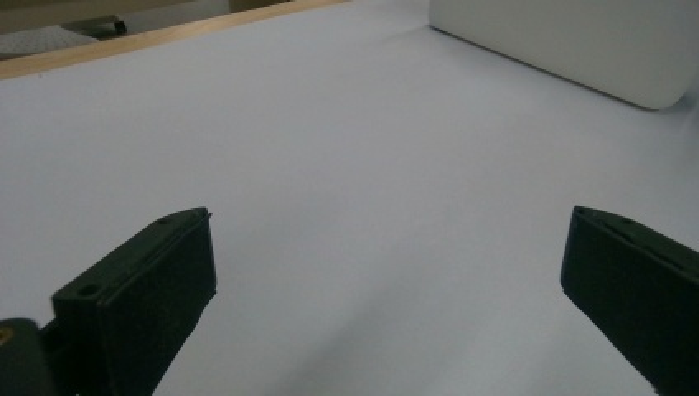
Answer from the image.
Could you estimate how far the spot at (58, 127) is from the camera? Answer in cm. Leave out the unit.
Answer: 25
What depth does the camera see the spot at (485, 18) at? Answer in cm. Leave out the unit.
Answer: 37
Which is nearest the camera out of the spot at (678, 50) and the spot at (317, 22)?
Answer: spot at (678, 50)
